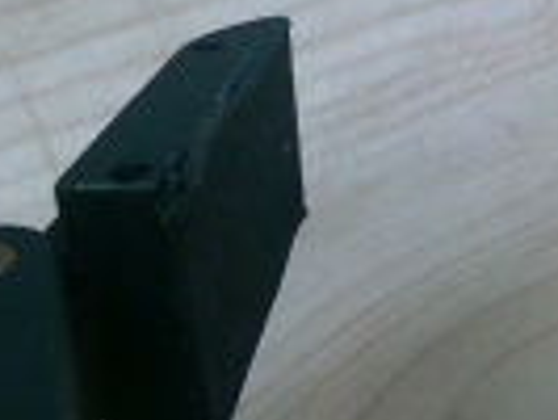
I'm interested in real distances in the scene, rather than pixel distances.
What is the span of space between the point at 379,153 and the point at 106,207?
7.1 centimetres

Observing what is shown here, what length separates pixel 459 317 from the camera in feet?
0.431

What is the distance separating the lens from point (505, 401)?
126mm

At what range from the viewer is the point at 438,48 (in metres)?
0.149

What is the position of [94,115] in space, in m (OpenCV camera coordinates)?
(-0.027, -0.015, 0.149)

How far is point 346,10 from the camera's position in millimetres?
153

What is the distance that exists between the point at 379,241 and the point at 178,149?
6.0 centimetres

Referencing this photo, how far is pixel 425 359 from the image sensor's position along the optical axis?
0.425 feet

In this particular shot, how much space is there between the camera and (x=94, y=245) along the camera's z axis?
0.264 ft

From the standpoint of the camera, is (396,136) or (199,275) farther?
(396,136)

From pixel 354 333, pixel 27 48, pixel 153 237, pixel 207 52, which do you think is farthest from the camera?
pixel 27 48

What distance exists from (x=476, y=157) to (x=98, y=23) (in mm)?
65

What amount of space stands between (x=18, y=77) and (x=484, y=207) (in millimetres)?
75

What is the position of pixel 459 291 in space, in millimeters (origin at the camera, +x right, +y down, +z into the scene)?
(26, 12, 133)

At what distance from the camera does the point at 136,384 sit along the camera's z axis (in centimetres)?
8.5

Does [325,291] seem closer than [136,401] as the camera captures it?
No

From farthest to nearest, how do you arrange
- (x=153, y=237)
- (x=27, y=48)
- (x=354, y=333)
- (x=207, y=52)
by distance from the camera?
(x=27, y=48) > (x=354, y=333) > (x=207, y=52) > (x=153, y=237)

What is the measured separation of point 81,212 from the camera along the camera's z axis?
0.261 feet

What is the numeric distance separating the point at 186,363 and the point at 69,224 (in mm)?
15

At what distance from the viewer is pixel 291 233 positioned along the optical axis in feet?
0.356

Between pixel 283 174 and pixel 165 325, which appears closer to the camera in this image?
pixel 165 325

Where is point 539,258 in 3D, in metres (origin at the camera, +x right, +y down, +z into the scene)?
(0.039, 0.008, 0.134)
